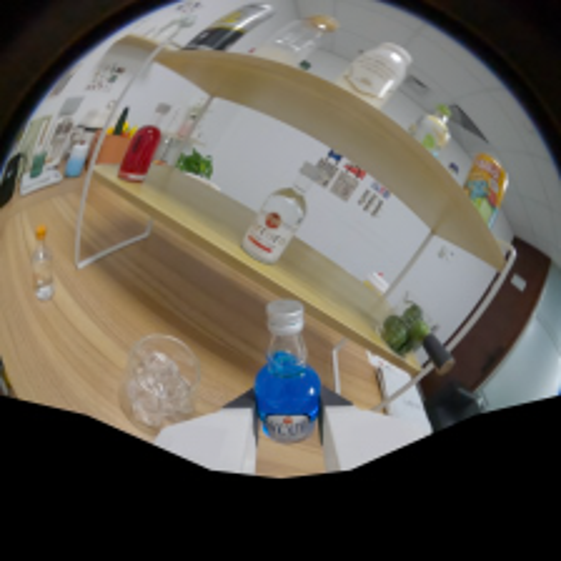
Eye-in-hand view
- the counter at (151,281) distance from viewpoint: 0.31m
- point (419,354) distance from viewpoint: 2.40m
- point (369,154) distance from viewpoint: 0.21m
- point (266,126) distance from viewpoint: 1.62m
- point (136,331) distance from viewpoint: 0.23m
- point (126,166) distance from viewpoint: 0.17m
